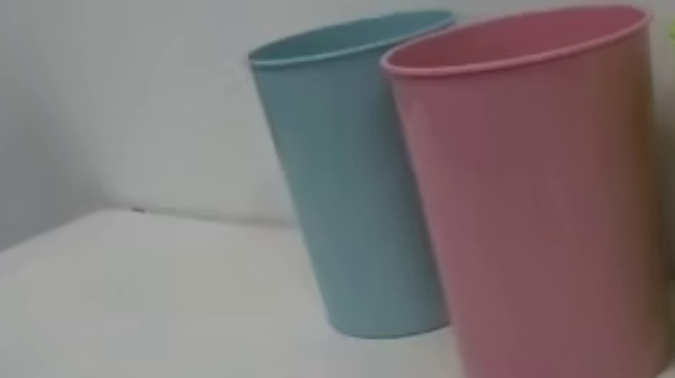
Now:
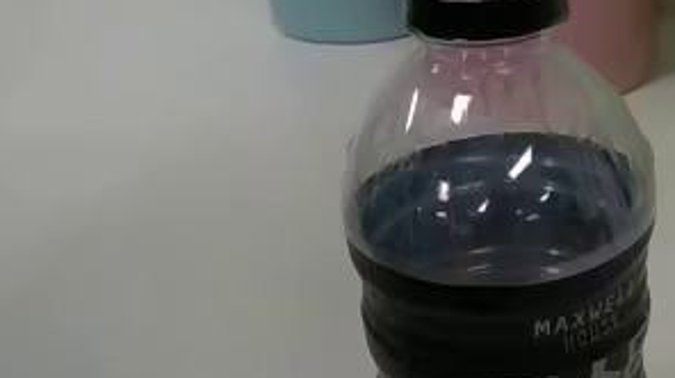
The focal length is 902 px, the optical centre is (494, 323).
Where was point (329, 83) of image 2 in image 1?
out of view
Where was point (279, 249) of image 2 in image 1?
out of view
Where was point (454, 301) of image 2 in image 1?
out of view
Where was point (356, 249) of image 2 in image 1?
out of view
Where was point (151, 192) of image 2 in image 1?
out of view
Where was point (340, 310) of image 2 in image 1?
out of view
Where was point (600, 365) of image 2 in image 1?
out of view
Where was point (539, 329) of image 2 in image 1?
out of view
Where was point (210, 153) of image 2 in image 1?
out of view
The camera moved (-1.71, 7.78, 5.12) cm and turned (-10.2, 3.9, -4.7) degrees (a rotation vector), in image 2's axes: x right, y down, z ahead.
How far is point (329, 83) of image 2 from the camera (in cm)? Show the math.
Match in image 1: out of view, so can't triangulate
Depth ≈ 58.0 cm
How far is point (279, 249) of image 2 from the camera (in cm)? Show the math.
Match in image 1: out of view, so can't triangulate
Depth ≈ 41.7 cm
